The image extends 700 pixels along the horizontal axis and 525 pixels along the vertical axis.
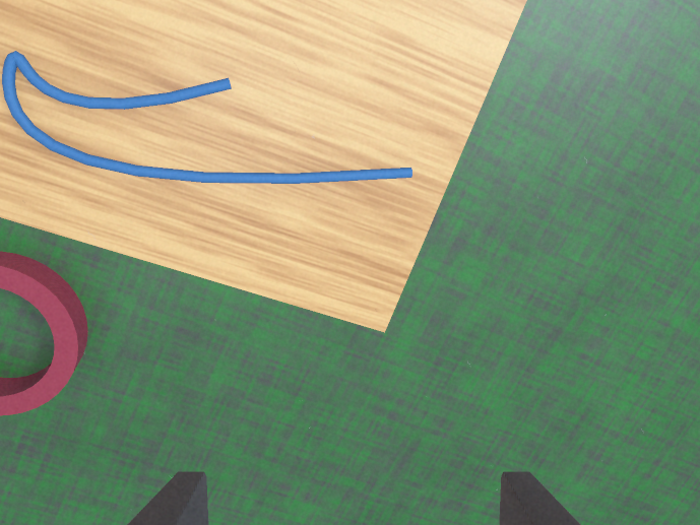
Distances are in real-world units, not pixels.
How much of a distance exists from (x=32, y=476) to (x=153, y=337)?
14.1 cm

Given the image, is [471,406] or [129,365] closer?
[129,365]

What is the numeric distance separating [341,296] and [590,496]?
0.285m

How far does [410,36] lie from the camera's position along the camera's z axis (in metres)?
0.385

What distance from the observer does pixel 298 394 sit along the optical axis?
456 millimetres

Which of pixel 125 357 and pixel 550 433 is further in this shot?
pixel 550 433

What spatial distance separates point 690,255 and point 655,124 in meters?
0.106

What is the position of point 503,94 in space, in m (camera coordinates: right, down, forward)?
(0.099, -0.108, 0.404)

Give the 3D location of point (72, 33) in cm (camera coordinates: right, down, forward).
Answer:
(-15.9, -13.2, 36.0)

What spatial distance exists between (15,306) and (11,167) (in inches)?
3.61

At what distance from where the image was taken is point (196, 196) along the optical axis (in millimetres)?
399

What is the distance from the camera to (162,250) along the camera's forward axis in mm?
408

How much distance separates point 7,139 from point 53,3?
0.084 meters

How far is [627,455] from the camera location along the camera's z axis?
0.516m

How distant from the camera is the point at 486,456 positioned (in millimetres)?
497

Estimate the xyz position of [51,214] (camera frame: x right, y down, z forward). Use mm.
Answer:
(-186, -30, 391)

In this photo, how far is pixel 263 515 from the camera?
487mm

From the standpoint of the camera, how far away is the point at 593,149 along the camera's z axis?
42.5cm

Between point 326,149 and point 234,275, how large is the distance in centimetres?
10.4

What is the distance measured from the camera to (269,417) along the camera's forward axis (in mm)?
460

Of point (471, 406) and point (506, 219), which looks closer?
point (506, 219)
